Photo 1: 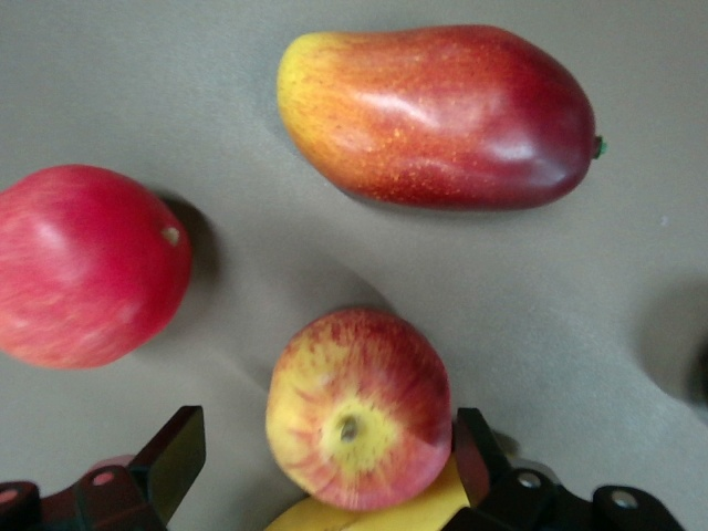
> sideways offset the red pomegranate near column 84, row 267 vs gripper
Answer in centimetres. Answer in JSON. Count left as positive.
{"left_cm": 7.9}
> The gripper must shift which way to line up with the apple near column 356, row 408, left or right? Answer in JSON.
{"answer": "right"}
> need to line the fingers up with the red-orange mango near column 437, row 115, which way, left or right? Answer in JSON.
{"answer": "right"}
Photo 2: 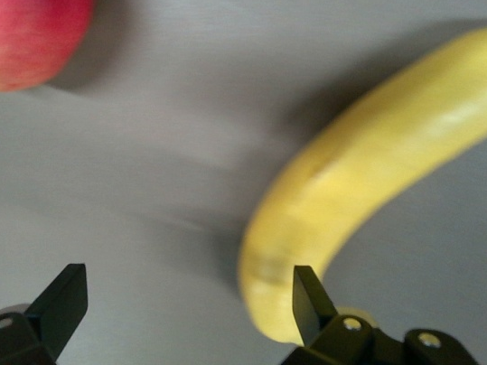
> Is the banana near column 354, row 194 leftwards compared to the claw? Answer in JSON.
{"answer": false}
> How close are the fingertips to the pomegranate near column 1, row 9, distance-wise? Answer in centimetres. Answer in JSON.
{"answer_cm": 13.3}
